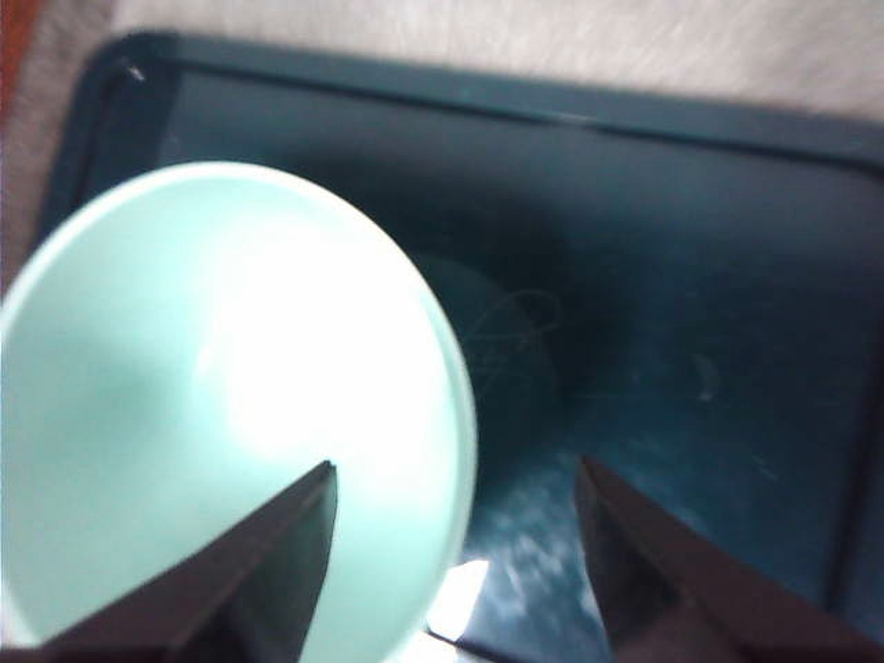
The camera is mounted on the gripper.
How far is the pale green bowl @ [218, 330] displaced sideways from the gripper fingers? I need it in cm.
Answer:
left by 7.0 cm
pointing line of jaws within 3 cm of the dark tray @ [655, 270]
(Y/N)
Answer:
N
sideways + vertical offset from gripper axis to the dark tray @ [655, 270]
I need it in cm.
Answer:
right by 5.1 cm and up by 2.9 cm
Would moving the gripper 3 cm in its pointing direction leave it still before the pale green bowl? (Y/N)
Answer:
Y
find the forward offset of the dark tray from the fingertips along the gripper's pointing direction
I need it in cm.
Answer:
around 5.0 cm
